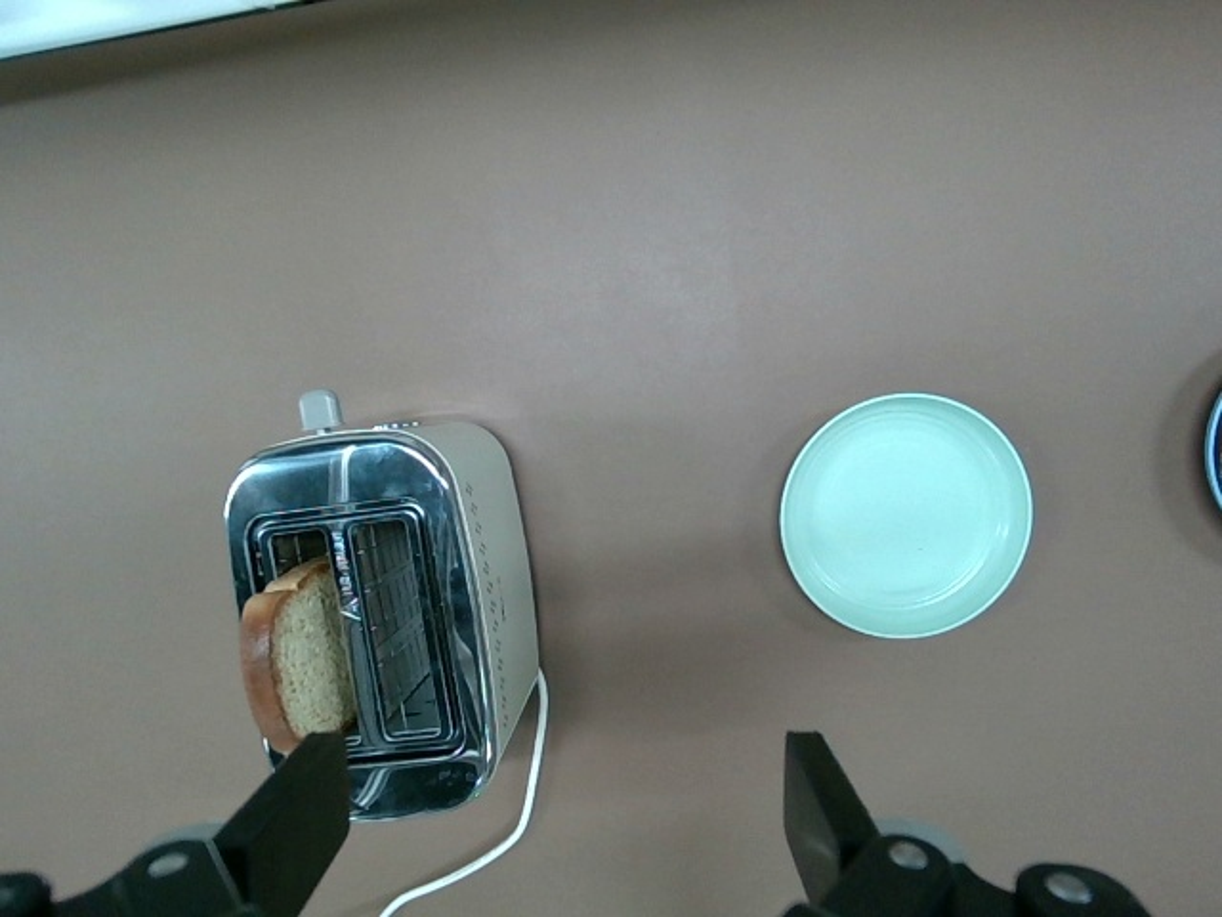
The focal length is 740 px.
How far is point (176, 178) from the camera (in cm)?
61.7
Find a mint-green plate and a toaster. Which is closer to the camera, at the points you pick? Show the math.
Mint-green plate: pixel (905, 501), depth ≈ 60.3 cm
Toaster: pixel (405, 505), depth ≈ 44.8 cm
Compare the depths: 44.8 < 60.3
Closer to the camera: toaster
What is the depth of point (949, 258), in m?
0.586
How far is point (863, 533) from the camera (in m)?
0.608
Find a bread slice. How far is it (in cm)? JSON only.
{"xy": [294, 644], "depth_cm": 43.6}
